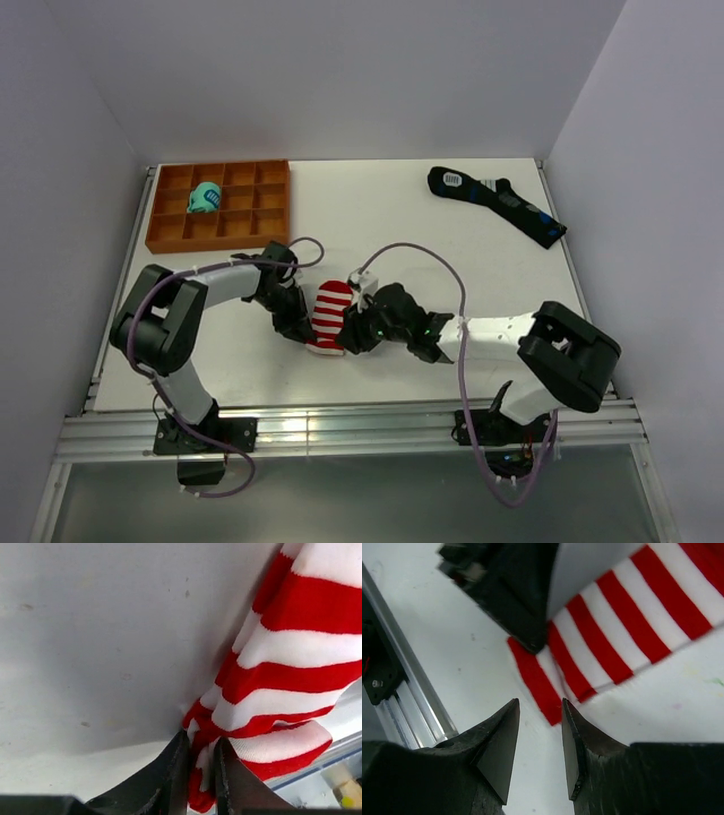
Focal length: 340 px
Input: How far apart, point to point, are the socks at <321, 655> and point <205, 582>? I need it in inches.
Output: 2.2 inches
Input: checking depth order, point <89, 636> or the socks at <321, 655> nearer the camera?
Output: point <89, 636>
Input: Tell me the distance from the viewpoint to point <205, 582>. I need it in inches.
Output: 3.2 inches
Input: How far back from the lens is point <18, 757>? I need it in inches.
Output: 4.4 inches
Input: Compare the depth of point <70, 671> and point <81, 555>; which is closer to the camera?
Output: point <81, 555>
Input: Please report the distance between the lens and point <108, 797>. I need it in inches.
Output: 3.1 inches
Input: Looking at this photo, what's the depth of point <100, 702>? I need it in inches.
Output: 4.1 inches
